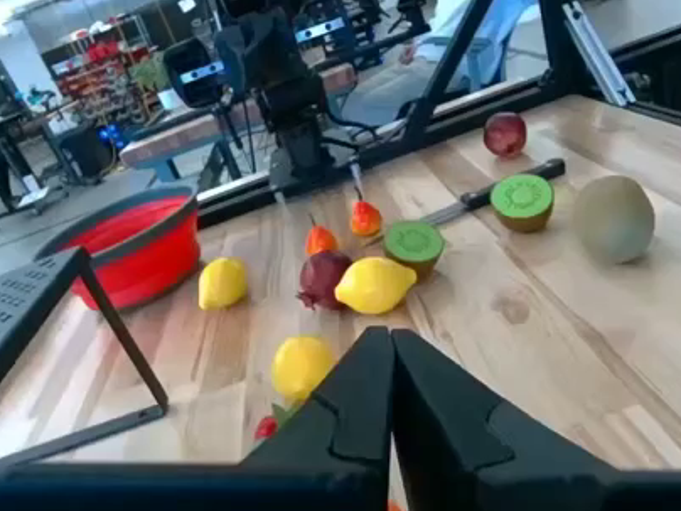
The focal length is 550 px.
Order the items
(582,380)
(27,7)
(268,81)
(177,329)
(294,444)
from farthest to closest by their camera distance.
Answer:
(27,7), (268,81), (177,329), (582,380), (294,444)

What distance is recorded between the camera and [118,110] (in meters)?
4.447

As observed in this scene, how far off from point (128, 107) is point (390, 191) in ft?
14.301

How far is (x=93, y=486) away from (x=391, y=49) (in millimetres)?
2218

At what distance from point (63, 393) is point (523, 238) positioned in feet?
1.380

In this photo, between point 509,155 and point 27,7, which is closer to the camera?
point 509,155

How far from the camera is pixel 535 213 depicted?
0.434 metres

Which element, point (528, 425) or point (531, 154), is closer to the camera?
point (528, 425)

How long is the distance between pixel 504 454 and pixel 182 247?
1.875 ft

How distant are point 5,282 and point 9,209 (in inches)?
191.15

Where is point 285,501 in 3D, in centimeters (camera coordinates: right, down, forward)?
(-0.4, 1.6, 3.5)

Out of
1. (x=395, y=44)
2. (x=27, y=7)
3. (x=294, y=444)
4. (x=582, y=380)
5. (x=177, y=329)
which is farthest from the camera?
(x=27, y=7)

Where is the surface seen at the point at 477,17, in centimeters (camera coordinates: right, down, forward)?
(17.1, -29.6, 68.5)

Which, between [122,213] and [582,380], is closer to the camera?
[582,380]

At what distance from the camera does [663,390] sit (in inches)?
10.65

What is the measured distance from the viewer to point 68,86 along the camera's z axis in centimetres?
432.7

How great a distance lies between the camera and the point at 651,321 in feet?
1.050

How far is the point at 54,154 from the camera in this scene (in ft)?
14.755

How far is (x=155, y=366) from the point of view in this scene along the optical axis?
46.7 centimetres

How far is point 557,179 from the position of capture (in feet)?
1.723

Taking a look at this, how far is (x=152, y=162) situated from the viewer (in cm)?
167.2

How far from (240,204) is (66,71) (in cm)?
428.6

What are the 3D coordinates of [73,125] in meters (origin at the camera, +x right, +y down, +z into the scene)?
(-2.159, -1.047, 4.419)
